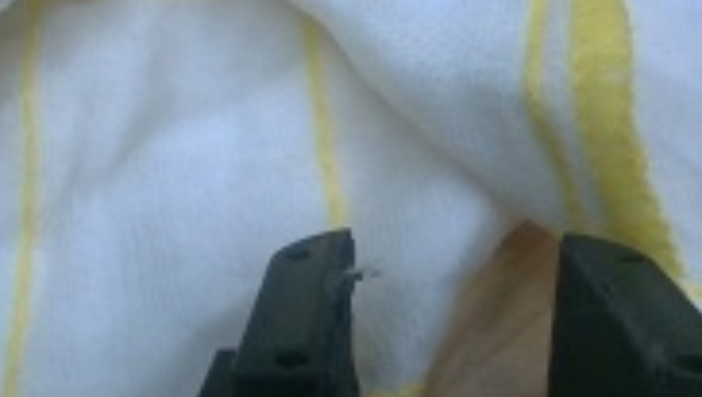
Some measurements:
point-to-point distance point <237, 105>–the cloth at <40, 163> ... 0.034 meters
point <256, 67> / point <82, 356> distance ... 0.050 meters
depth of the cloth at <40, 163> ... 0.134 meters
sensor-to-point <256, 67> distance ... 0.131 meters
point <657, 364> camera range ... 0.070 meters
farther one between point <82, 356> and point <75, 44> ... Point <75, 44>
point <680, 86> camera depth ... 0.131 meters
